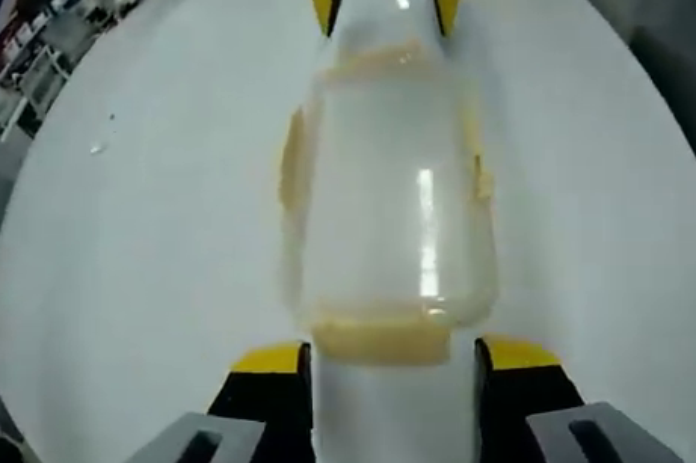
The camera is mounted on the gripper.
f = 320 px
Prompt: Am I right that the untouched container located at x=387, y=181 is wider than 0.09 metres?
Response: yes

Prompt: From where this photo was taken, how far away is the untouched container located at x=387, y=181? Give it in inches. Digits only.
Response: 7.3

